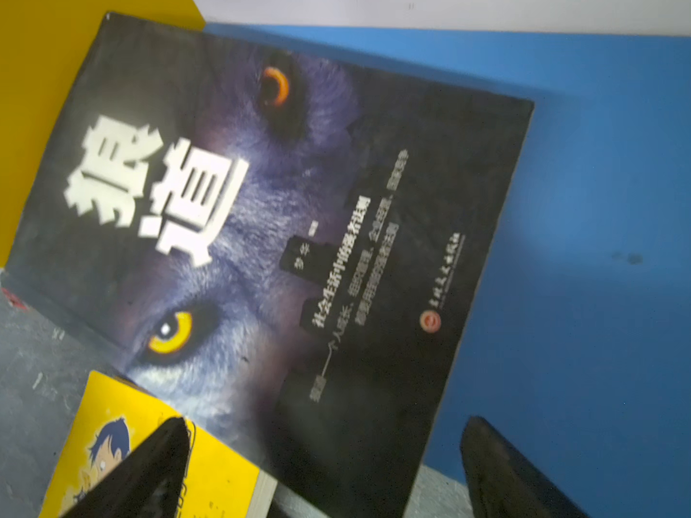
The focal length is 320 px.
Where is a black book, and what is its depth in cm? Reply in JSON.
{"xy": [261, 211], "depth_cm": 13.3}
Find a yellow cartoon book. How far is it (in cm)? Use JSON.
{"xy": [226, 495], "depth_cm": 22.4}
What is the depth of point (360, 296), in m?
0.111
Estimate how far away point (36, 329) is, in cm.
38.2
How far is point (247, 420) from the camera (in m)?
0.113
